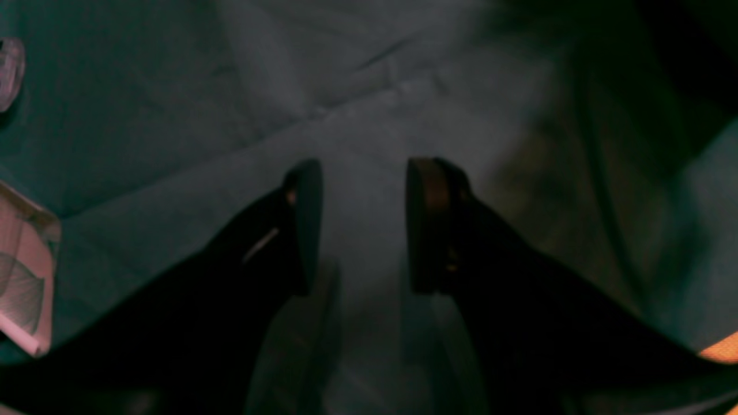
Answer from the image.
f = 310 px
is pixel column 80, row 53 behind pixel column 704, row 22 depth-wise
=> yes
I want to know how far pixel column 80, row 53 is from pixel column 704, row 22.
=> 31.8 cm
Give the 3D distance separating pixel column 727, row 26 and pixel column 138, row 251.
=> 30.5 cm
Which is nearer to us in this shot, pixel column 727, row 26 or pixel column 138, row 251?
=> pixel column 727, row 26
From this vantage point, how far off is pixel column 658, row 271?
=> 13.6 cm
